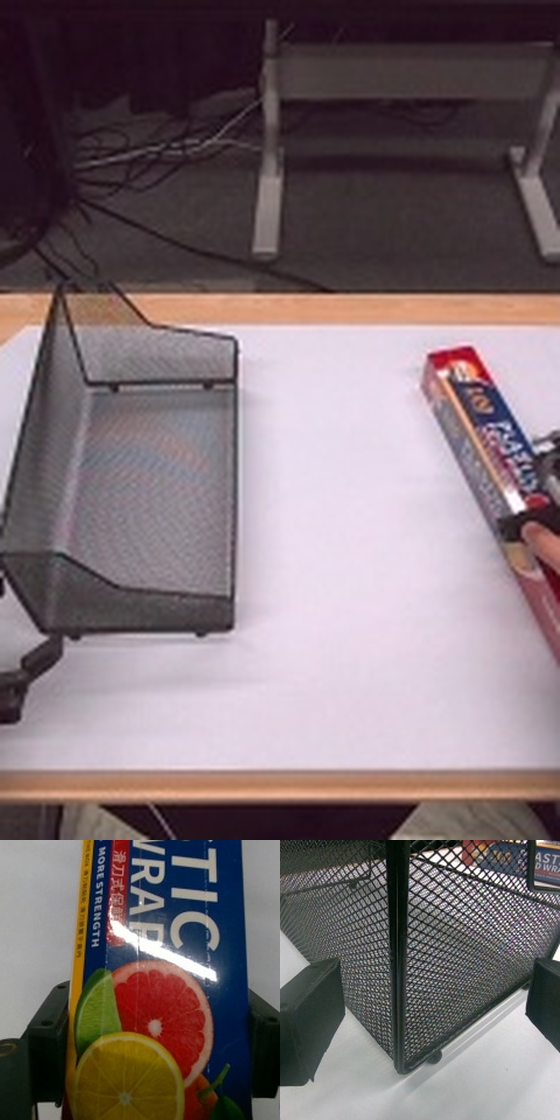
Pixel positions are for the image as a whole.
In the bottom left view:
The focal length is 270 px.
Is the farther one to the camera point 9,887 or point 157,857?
point 9,887

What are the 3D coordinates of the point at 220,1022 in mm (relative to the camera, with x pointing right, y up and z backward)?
(22, -12, -74)

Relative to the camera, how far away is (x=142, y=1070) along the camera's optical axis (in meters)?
0.07

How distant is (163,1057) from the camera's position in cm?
7.1

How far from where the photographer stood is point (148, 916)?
0.08 m

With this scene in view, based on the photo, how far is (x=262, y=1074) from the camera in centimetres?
7.5

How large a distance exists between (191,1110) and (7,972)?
0.372 ft

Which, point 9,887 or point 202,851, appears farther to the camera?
point 9,887

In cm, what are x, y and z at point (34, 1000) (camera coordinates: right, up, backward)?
(-5.5, -1.1, -13.5)

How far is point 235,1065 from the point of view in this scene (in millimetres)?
72

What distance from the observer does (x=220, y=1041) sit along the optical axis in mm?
73

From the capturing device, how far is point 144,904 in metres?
0.08

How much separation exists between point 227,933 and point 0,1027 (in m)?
0.12

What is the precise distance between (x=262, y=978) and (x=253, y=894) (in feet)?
0.15

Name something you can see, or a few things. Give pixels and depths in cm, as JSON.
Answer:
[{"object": "box", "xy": [164, 954], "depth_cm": 7.6}]

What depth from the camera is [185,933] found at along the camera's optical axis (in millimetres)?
77

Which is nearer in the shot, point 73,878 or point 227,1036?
point 227,1036

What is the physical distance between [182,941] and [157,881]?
20mm
